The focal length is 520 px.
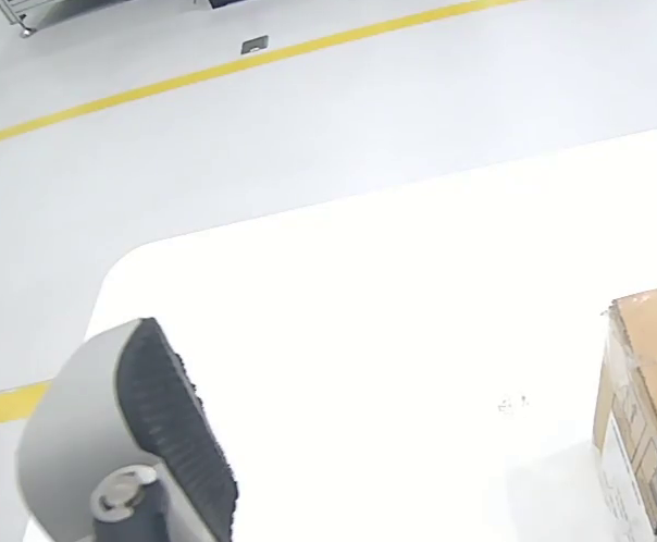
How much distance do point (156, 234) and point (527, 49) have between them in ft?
4.461

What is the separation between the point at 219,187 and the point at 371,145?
0.501 m

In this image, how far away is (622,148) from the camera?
502mm

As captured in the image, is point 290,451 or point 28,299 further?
point 28,299

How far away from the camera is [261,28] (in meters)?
2.441

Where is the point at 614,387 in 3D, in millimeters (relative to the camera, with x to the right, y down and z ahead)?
(136, 55, 225)

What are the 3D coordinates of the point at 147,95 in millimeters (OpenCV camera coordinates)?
(-715, -698, 2340)

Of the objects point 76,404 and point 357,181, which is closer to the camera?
point 76,404

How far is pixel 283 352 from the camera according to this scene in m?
0.479

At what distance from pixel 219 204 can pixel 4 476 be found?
2.990ft

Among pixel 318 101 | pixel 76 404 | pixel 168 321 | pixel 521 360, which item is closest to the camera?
pixel 76 404

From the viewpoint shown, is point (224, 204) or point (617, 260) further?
point (224, 204)

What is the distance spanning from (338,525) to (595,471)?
18.6cm

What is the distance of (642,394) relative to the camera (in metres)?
0.186

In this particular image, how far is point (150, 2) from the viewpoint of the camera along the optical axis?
3.006 m

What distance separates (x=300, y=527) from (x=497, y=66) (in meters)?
1.747

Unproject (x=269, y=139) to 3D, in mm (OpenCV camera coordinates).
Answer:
(-191, -434, 1873)

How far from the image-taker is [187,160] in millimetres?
1938

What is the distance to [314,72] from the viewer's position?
2075 millimetres

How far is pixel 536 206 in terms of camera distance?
1.610 ft

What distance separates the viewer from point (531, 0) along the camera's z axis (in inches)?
78.05

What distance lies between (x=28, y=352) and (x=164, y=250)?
1157 millimetres

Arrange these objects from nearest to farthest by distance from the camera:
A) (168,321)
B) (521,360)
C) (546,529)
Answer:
(546,529)
(521,360)
(168,321)
